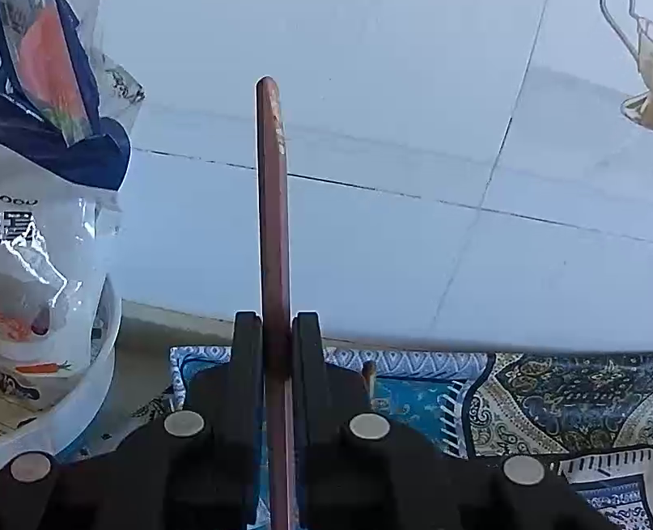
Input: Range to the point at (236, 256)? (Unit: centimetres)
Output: 31.8 centimetres
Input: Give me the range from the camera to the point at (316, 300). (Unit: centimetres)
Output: 34.0 centimetres
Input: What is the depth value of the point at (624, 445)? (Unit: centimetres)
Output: 36.7 centimetres
